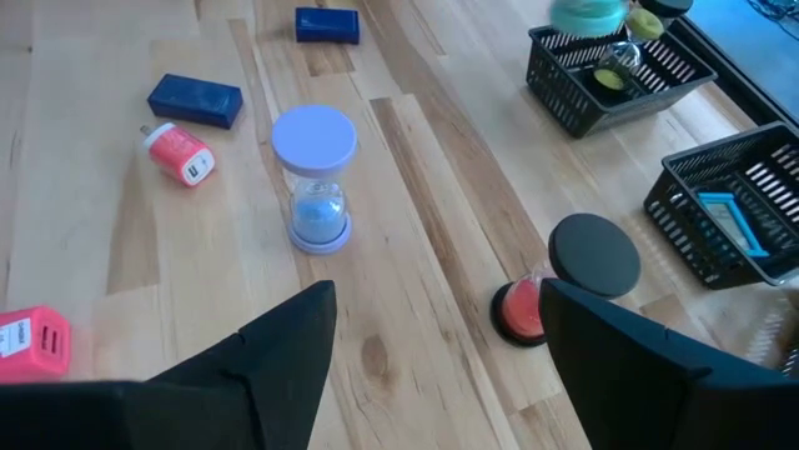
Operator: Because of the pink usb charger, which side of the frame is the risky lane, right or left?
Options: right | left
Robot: left
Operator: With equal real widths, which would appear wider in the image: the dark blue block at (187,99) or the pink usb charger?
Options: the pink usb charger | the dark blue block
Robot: the pink usb charger
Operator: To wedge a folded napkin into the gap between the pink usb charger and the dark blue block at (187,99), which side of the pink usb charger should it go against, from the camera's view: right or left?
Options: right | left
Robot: right
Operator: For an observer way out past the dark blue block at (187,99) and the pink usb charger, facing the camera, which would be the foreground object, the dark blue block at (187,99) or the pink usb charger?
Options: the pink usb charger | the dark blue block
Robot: the dark blue block
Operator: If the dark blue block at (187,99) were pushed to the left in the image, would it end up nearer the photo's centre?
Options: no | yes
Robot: no
